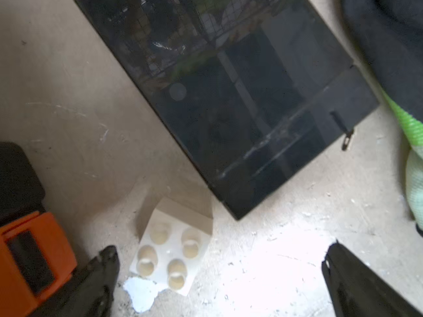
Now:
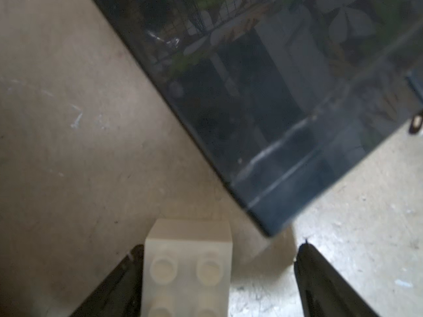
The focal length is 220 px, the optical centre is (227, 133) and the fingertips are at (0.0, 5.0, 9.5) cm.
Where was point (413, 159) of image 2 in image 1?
[370, 163]
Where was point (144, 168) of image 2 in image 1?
[155, 171]
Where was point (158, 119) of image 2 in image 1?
[165, 133]
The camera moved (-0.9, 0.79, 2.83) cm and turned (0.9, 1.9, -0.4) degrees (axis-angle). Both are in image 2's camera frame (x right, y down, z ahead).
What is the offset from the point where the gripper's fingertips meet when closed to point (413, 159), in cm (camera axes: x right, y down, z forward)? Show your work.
In image 1: (370, 163)
Lens distortion: small
Corrected for the turn = (370, 163) rotated by (-0.9, -1.9, 0.4) degrees = (360, 167)
Shift in x = 360 - 413 = -53 px
Pixels from centre = 360 - 227 = 133 px
Depth = (focal length * move right - pixels from centre * move ahead) / shift = (220 * (-0.9) - 133 * 2.83) / (-53) = (-198 - 376.39) / (-53) = -574.39 / (-53) = 10.8 cm
Right of the camera = (x - centre x) * depth / focal length = (413 - 227) * 10.8 / 220 = 9.1 cm
Down from the camera = (y - centre y) * depth / focal length = (159 - 133) * 10.8 / 220 = 1.3 cm
From the fingertips = (right, down, depth) - fingertips = (9.1, 1.3, 10.8) - (0.0, 5.0, 9.5) = (9.1, -3.7, 1.3) cm
Would closing now pinch that exact spot? no
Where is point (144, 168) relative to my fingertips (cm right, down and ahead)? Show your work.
In image 1: (155, 171)
Lens distortion: small
Corrected for the turn = (155, 171) rotated by (-0.9, -1.9, 0.4) degrees = (146, 174)
Shift in y = 174 - 168 = 6 px, too small to triangulate
Depth by eye ~ 10.0 cm
Right of the camera = (x - centre x) * depth / focal length = (144 - 227) * 10.0 / 220 = -3.8 cm
Down from the camera = (y - centre y) * depth / focal length = (168 - 133) * 10.0 / 220 = 1.6 cm
From the fingertips = (right, down, depth) - fingertips = (-3.8, 1.6, 10.0) - (0.0, 5.0, 9.5) = (-3.8, -3.4, 0.5) cm
Would closing now pinch that exact spot? no
